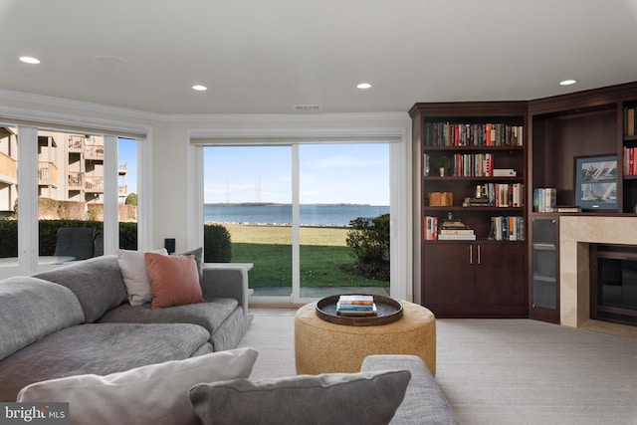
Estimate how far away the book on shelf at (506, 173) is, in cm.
428.1
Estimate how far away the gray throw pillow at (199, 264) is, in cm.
350.2
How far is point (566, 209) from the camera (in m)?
4.00
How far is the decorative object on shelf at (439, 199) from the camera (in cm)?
438.7
